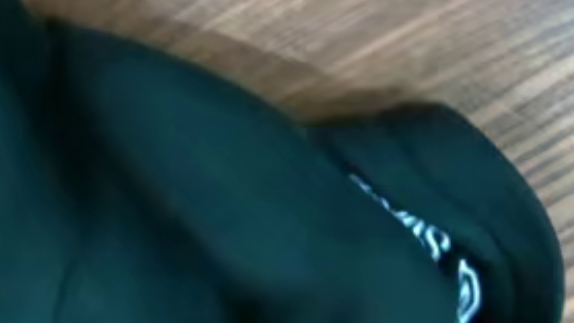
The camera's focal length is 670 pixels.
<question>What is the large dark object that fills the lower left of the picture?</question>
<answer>dark fabric item</answer>
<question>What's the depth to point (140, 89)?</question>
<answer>15 cm</answer>
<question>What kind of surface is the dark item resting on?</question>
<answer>brown wood-grain surface</answer>
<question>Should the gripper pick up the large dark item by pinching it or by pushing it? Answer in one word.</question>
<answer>Pinching</answer>
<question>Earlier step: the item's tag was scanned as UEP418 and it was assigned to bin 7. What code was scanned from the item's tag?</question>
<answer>UEP418</answer>
